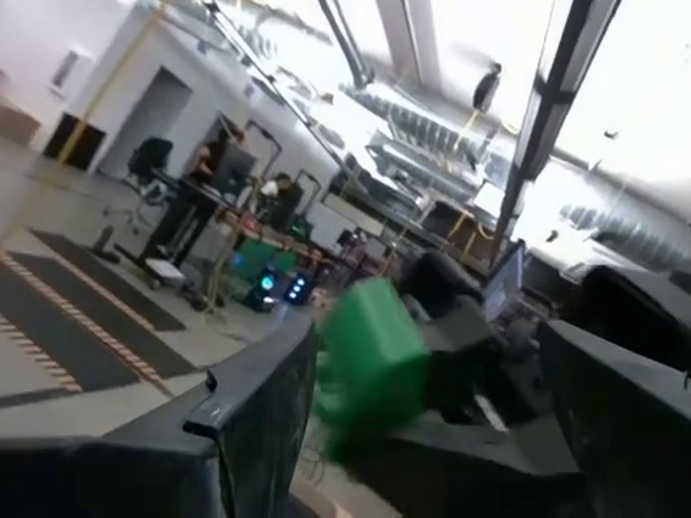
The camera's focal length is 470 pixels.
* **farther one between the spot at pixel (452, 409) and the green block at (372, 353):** the spot at pixel (452, 409)
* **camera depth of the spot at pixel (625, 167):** 13.8 feet
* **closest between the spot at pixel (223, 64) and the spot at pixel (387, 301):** the spot at pixel (387, 301)
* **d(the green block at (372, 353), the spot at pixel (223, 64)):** 19.7 feet
